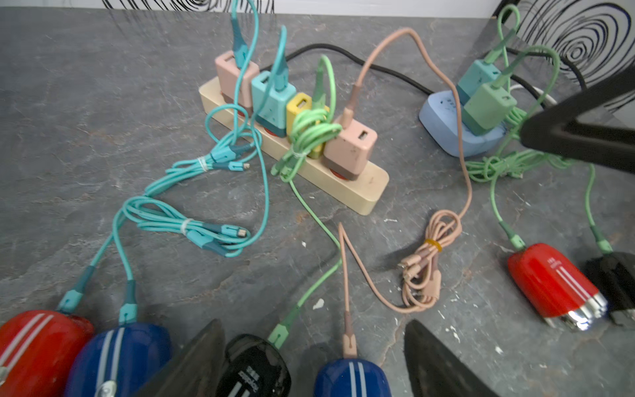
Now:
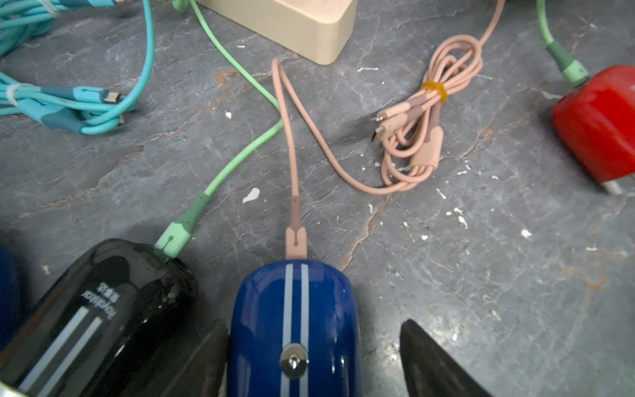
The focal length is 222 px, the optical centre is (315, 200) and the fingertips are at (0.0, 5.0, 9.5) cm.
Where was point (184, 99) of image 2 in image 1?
[276, 230]
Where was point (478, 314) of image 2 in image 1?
out of view
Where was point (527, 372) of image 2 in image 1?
out of view
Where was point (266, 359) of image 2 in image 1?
out of view
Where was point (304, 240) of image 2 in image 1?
[355, 343]
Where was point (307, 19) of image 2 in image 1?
[359, 196]
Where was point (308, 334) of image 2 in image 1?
out of view
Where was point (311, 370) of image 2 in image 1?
out of view
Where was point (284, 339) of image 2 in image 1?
out of view
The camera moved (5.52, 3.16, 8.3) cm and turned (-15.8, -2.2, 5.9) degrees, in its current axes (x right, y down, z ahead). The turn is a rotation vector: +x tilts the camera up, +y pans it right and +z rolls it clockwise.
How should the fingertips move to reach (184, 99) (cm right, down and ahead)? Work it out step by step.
Match in image 1: (276, 230)
Lens distortion: small
Corrected for the turn = (276, 230) rotated by (15.8, 2.2, -5.9) degrees = (285, 172)
Parallax in x = 285 - 184 = 101 px
Pixels from centre = 285 - 315 = -30 px
Depth = (focal length × move right - pixels from centre × move ahead) / parallax = (222 × 5.52 - (-30) × 8.3) / 101 = (1225.44 - (-249)) / 101 = 1474.44 / 101 = 14.6 cm
Right of the camera ≈ -8.6 cm
Down from the camera ≈ -6.3 cm
Offset = (right, down, depth) - fingertips = (-8.6, -6.3, 14.6) - (0.0, 5.0, 9.5) = (-8.6, -11.3, 5.1) cm
Would closing now pinch that exact spot? no
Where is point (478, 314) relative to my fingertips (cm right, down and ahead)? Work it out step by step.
Match in image 1: out of view, so can't triangulate
Depth ≈ 12.1 cm
Right of the camera ≈ 8.9 cm
Down from the camera ≈ 5.8 cm
Offset = (right, down, depth) - fingertips = (8.9, 5.8, 12.1) - (0.0, 5.0, 9.5) = (8.9, 0.8, 2.6) cm
Would closing now pinch that exact spot? no
